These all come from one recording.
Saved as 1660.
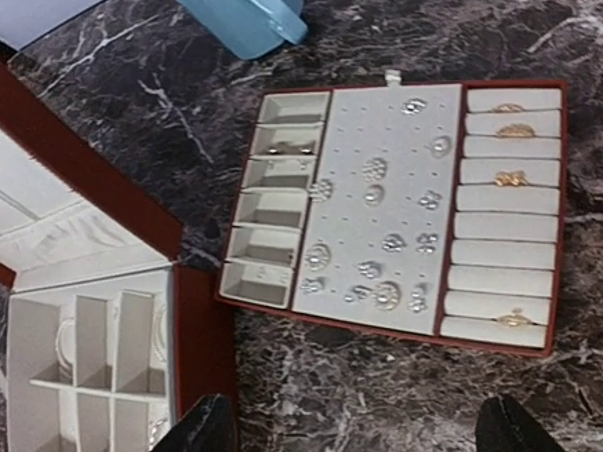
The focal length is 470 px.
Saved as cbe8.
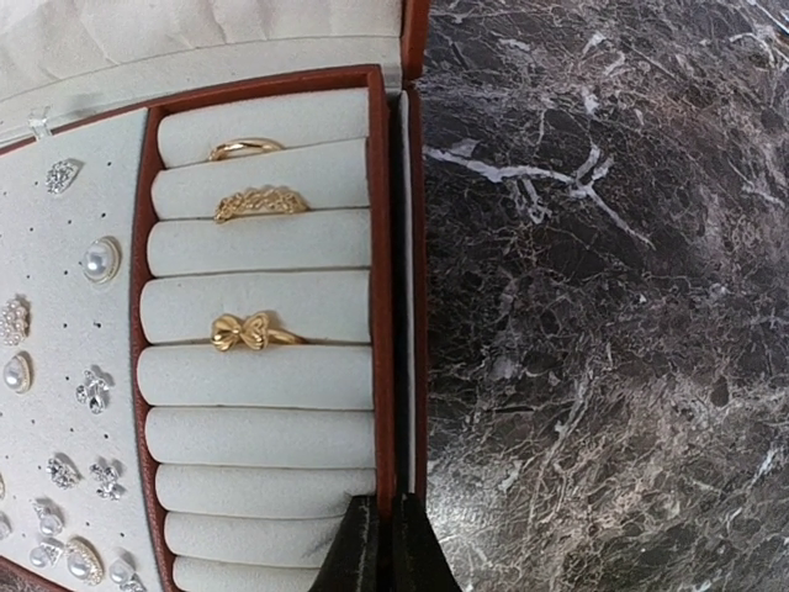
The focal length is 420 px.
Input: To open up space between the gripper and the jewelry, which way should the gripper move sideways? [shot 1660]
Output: left
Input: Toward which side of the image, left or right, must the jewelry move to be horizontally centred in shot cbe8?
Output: right
